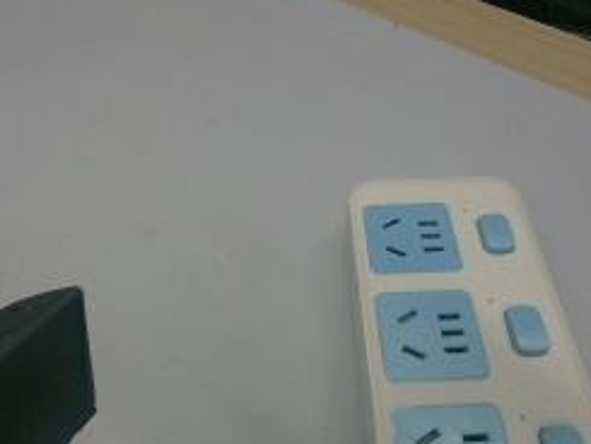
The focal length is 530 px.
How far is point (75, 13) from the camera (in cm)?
36.4
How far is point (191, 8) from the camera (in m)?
0.365
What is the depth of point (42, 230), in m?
0.248
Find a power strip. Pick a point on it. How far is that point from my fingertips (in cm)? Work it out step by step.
Where the fingertips would meet: pixel (339, 302), depth ≈ 11.2 cm
Power strip: pixel (461, 370), depth ≈ 17.1 cm
Forward = object depth − fingertip depth = 17.1 − 11.2 = 5.9 cm
Right of the fingertips ≈ 4.4 cm
Down from the fingertips ≈ 2.6 cm
Straight-line distance = √(forward² + right² + down²) = √(5.9² + 4.4² + 2.6²) = 7.8 cm
